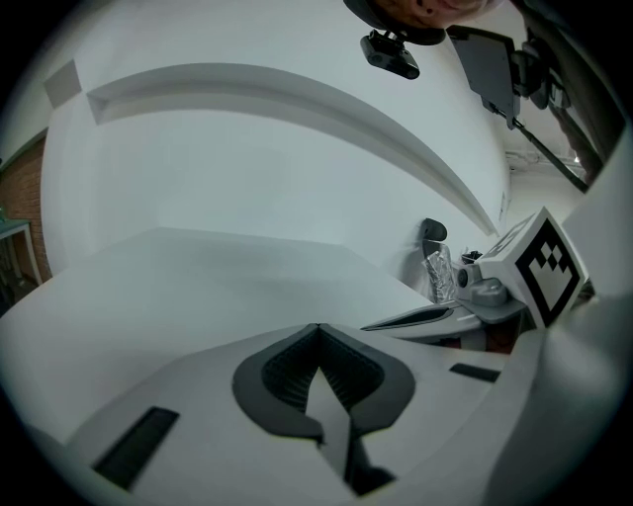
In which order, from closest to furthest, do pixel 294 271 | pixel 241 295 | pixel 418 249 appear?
pixel 241 295, pixel 294 271, pixel 418 249

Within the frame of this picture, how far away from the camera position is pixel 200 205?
0.548 metres

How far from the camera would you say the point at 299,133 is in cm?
56.6

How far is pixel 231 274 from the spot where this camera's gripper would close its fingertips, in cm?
29.6

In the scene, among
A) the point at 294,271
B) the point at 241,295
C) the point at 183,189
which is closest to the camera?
the point at 241,295

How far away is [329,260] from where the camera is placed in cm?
56.7

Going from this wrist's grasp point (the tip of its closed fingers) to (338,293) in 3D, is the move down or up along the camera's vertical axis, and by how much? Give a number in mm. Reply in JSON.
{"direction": "down", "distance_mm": 43}

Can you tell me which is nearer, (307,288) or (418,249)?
(307,288)

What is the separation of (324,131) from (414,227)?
2.821 ft

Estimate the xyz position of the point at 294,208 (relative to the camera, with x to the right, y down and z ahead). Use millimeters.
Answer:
(-105, -217, 683)

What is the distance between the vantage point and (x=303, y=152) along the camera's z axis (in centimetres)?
60.3

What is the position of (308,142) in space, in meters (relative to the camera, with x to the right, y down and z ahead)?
(-0.038, -0.509, 0.591)

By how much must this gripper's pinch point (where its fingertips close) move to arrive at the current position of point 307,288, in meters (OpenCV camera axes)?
(-0.030, 0.028, 0.239)

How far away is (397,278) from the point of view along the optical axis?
1085mm

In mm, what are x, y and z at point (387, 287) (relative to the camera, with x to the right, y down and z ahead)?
(224, 106, 441)

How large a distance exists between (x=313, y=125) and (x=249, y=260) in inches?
25.98

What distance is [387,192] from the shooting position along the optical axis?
31.31 inches

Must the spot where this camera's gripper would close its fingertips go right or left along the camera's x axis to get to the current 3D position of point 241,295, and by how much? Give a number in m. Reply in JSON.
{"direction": "left", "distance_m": 0.151}

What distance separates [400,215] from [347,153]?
51.6 centimetres

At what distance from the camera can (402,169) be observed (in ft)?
2.527

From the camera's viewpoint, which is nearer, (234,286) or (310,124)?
(234,286)

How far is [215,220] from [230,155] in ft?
0.970

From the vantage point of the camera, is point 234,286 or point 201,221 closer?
point 234,286

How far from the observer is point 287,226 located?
706 millimetres

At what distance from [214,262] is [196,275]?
3.00 inches

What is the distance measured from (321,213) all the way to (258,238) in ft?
1.076

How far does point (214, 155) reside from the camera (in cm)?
49.6
